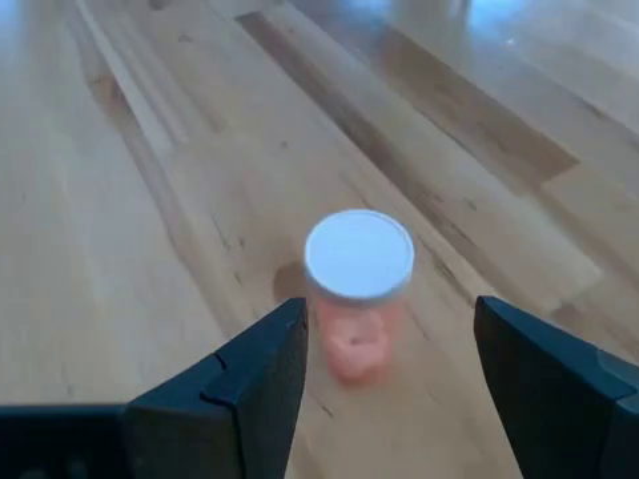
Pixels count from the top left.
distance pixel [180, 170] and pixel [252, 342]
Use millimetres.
approximately 153 millimetres
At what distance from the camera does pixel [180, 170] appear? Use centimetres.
approximately 21 centimetres
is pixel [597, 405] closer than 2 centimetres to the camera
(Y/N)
N
